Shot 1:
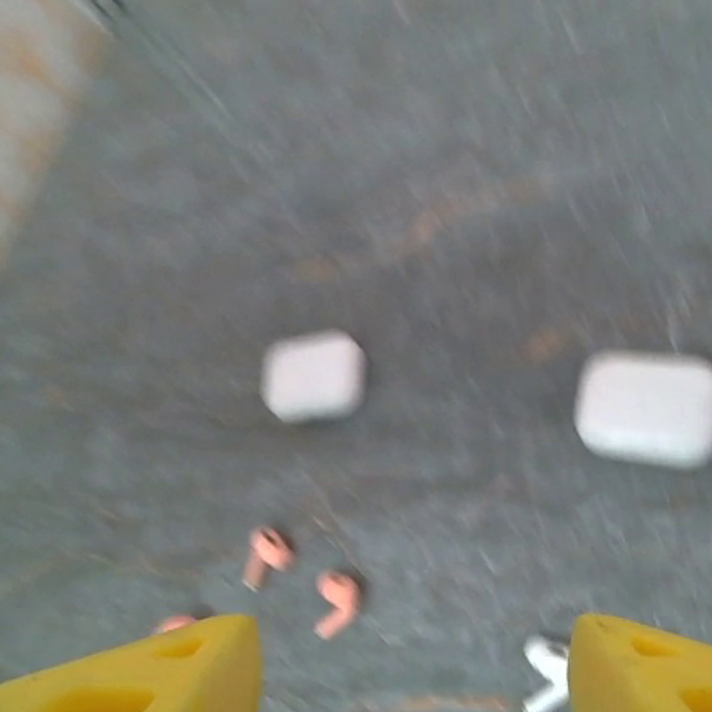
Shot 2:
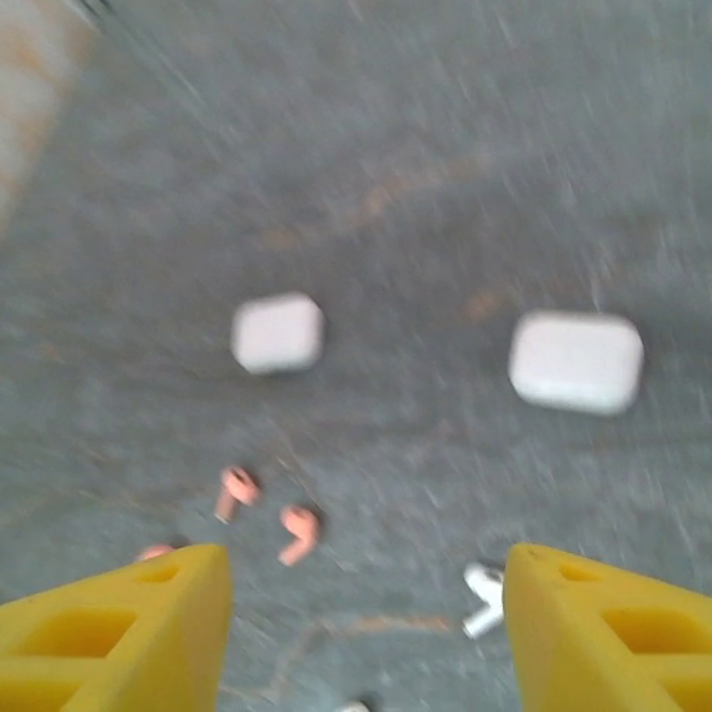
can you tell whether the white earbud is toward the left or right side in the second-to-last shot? Right.
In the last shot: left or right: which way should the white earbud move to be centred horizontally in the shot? Left.
